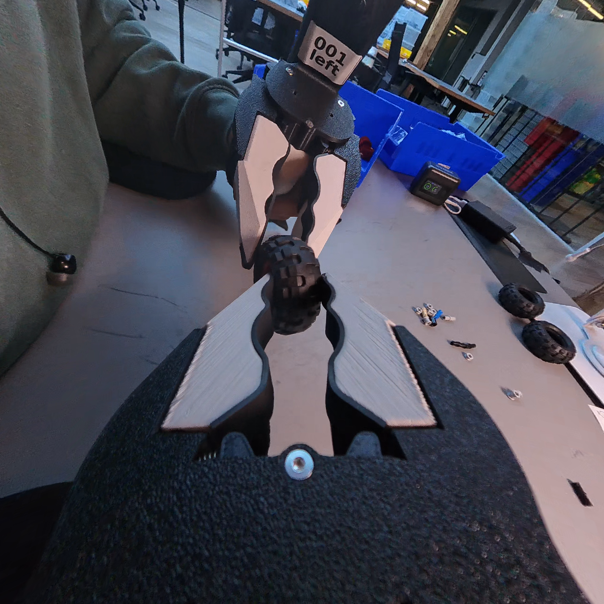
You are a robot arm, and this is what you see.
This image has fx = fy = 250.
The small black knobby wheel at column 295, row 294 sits 12 cm from the camera.
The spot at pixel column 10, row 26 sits 13 cm from the camera.
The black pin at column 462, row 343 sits 28 cm from the camera.
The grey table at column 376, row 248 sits 35 cm from the camera.
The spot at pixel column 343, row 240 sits 34 cm from the camera.
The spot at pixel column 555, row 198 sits 369 cm from the camera.
